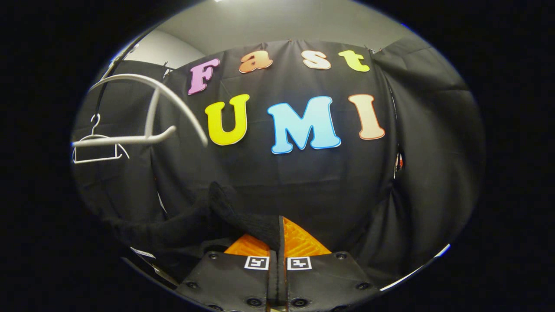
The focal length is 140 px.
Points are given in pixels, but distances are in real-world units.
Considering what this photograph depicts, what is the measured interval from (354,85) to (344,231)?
36.34 inches

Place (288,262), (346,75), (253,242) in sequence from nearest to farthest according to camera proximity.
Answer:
(288,262) → (253,242) → (346,75)

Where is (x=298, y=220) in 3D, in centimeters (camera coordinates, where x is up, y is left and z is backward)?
(-35.5, -10.3, -63.7)

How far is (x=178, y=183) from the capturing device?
715 millimetres

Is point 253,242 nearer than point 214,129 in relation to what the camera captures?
Yes

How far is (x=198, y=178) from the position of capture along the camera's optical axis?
718 mm

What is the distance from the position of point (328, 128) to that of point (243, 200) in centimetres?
59.5

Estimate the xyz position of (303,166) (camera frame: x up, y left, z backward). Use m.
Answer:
(-0.037, -0.119, -0.647)

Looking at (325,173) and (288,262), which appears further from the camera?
(325,173)

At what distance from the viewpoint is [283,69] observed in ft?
2.164

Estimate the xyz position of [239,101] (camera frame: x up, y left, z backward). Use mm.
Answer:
(371, 224, -704)

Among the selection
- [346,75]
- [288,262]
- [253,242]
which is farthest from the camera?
[346,75]

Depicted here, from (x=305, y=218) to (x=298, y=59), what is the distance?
1.043 meters

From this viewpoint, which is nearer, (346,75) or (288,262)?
(288,262)

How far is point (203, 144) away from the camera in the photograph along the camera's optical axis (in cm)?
73.0

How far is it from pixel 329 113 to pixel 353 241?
0.854 m

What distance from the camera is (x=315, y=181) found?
63.6cm

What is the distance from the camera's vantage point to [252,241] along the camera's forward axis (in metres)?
0.093

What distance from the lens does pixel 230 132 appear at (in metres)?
0.713

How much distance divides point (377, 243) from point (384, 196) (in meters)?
0.378

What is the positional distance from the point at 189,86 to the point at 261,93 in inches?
23.44

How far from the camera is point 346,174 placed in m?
0.608

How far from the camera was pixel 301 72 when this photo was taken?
64.5cm
